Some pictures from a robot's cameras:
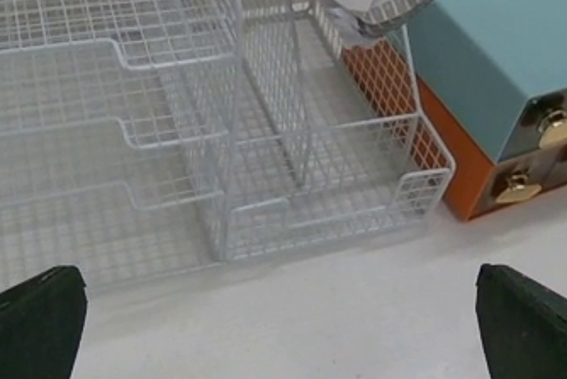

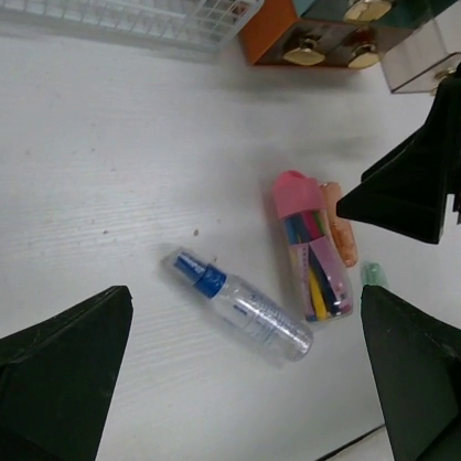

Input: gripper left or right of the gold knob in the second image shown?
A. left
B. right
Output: A
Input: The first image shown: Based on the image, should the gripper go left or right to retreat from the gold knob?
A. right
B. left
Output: B
